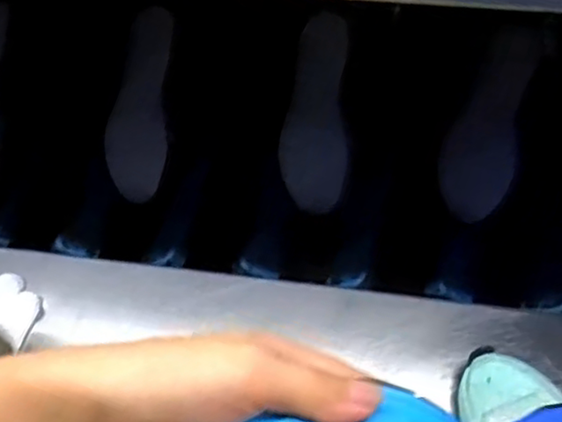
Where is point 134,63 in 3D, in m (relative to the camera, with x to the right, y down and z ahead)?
(-0.162, -0.162, 0.729)

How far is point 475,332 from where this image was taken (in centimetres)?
55.6

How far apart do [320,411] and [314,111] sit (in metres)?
0.50

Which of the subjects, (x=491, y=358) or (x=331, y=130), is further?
(x=331, y=130)

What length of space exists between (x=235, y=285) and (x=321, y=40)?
11.22 inches

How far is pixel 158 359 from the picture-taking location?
24.0cm

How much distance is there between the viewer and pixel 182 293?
594 millimetres

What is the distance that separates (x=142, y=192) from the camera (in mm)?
701

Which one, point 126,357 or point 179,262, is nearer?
point 126,357

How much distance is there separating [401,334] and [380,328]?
0.02 metres

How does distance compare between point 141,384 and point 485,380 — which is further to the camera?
point 485,380

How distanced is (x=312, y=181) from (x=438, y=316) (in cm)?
19.7

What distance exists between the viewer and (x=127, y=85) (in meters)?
0.72

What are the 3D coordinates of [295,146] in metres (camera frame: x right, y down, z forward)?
(0.015, -0.067, 0.691)

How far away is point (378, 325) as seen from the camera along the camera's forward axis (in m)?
0.56

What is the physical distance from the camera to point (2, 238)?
0.67 meters

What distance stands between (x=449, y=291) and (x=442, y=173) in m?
0.12

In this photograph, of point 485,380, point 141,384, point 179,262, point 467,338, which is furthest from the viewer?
point 179,262

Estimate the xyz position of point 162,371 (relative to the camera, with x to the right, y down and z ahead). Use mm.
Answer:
(-43, 58, 234)

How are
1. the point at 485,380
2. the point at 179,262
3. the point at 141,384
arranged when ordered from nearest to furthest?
the point at 141,384 < the point at 485,380 < the point at 179,262

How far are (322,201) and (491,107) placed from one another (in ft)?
0.64

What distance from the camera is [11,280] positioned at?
0.59 m

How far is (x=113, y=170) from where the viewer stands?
704 millimetres
